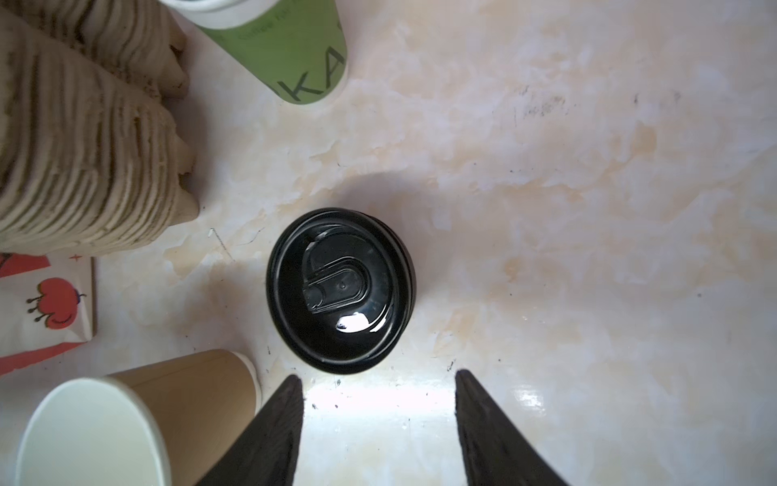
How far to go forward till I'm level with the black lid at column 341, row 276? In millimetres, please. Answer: 91
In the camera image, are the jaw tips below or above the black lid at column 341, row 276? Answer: below
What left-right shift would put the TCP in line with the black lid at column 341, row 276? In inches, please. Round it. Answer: 1 left
